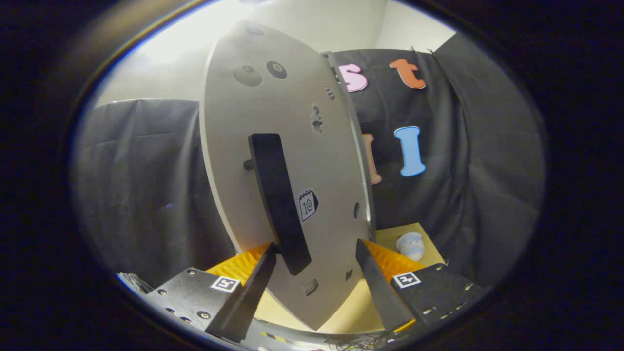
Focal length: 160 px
[request] Give the depth of the tan tabletop at (390, 236) relative to the camera. [centimeters] No need to be exact. Number only.
[reply] 64
[request] Is the separation between pixel (417, 171) and the camera under 100 cm? Yes or no?
[reply] Yes.
[request] Tell me the distance from the camera to pixel (379, 151). [centimeters] No need to be exact. Number only.
[reply] 64
[request] What depth does the camera see pixel (432, 154) at? [centimeters] No need to be exact. Number only.
[reply] 57
[request] Find the depth of pixel (197, 262). [centimeters] No need to be exact. Number only.
[reply] 60
